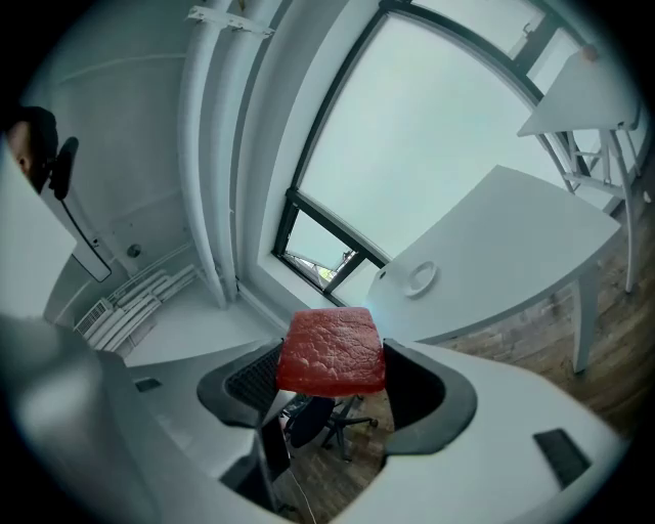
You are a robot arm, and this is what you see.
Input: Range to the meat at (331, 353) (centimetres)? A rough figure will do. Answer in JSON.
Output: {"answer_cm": 10}
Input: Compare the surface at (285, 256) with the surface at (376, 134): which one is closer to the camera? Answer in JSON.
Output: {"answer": "surface at (376, 134)"}
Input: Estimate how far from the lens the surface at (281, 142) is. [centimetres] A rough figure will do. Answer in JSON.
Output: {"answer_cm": 80}
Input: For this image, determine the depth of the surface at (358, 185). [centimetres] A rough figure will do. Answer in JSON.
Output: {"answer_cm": 107}
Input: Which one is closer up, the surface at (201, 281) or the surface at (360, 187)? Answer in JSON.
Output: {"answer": "surface at (360, 187)"}
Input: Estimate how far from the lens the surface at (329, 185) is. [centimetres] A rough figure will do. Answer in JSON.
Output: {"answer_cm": 118}
